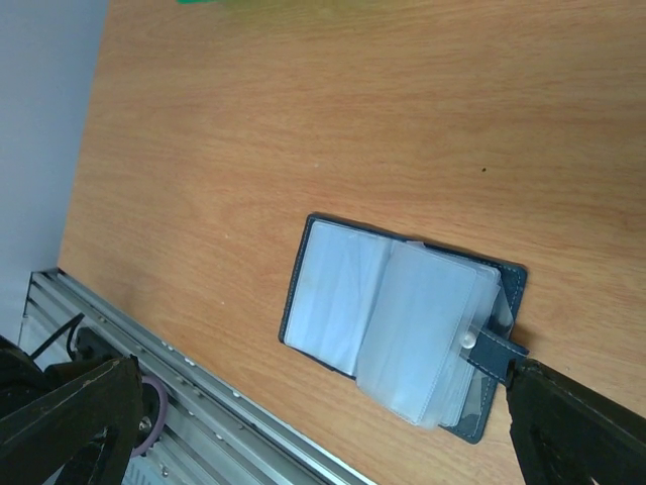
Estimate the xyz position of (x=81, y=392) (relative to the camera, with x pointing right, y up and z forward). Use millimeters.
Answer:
(-46, -29, 75)

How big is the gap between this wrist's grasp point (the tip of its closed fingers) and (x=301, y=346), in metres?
0.203

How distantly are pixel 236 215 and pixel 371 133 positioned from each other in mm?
148

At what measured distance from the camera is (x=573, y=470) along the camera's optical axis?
7.7 cm

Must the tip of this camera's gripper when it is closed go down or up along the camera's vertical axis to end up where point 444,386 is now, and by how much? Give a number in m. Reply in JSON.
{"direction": "down", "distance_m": 0.048}

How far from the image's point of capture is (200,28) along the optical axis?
42.3cm

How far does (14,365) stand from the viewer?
35.5 cm

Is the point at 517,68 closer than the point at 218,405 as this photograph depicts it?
Yes

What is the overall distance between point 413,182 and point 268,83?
0.173m

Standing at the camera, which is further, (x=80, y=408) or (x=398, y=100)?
(x=398, y=100)

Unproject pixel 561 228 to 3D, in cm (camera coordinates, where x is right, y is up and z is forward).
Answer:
(12.8, 0.6, 20.8)

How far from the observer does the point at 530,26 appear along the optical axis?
22.6 centimetres

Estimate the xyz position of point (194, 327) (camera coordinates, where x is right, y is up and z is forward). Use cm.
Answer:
(-12.3, -8.6, 38.6)

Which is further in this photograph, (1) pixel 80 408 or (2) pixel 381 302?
(2) pixel 381 302

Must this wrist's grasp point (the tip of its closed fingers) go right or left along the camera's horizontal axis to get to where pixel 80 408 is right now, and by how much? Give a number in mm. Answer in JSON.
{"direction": "left", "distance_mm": 45}

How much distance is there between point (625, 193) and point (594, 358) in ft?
0.272

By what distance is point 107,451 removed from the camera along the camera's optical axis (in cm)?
8.3

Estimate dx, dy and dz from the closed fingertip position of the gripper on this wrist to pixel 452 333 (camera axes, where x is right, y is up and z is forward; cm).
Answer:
(7.3, -1.8, 12.4)

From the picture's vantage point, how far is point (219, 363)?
360mm

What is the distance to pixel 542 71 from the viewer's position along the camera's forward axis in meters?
0.220

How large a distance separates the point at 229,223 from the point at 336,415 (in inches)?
7.46

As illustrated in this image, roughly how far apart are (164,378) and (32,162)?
1.420 ft

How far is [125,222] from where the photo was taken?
1.583 ft

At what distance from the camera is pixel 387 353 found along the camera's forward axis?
241 mm

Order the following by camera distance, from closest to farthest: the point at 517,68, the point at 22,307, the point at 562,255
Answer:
the point at 562,255
the point at 517,68
the point at 22,307

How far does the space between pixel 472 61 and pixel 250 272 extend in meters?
0.231

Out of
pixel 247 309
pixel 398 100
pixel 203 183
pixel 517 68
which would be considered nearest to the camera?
pixel 517 68
